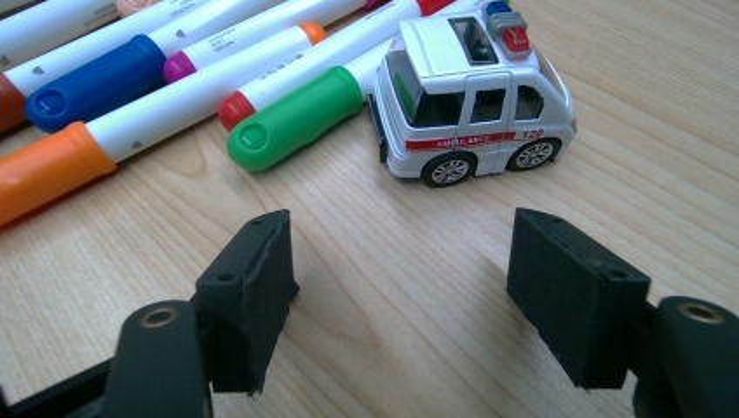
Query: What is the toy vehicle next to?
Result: It is next to a group of markers.
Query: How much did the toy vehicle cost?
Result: Can't tell from the photo
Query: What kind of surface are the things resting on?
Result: A light wood-grain surface
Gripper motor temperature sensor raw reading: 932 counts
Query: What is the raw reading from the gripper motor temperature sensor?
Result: The gripper motor temperature sensor reads 932 counts.
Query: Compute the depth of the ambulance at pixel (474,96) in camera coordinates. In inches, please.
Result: ~3.9 inches
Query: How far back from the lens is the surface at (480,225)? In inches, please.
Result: ~4.6 inches
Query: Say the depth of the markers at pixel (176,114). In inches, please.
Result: ~4.9 inches
